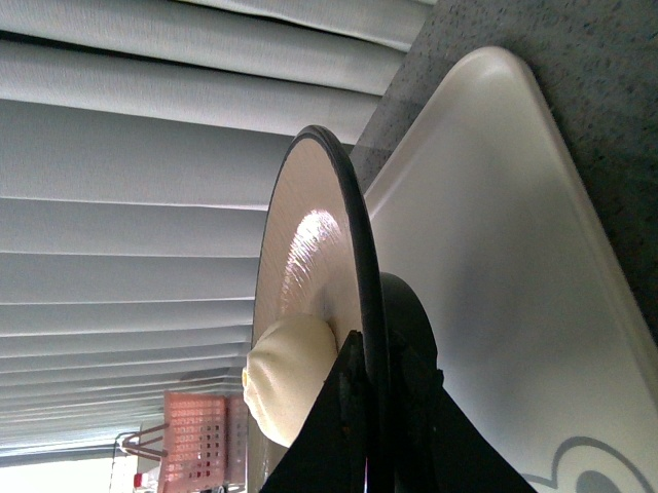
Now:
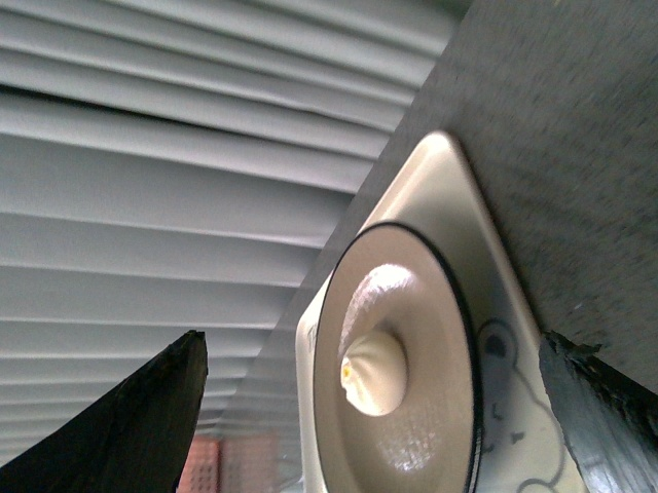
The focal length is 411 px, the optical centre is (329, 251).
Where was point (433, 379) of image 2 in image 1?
out of view
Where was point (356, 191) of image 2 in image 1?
[354, 143]
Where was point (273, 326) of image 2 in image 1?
hidden
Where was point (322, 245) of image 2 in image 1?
hidden
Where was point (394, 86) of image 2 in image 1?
out of view
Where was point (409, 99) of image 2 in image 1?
out of view
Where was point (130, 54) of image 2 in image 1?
out of view
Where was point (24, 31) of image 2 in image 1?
out of view
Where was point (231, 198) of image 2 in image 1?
[184, 158]
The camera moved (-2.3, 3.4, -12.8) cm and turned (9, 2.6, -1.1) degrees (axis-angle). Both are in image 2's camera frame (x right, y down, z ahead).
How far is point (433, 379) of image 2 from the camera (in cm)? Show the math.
Match in image 1: out of view, so can't triangulate
Estimated depth ≈ 25.2 cm
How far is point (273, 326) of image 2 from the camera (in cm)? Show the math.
Match in image 1: hidden, so can't triangulate
Estimated depth ≈ 75.7 cm
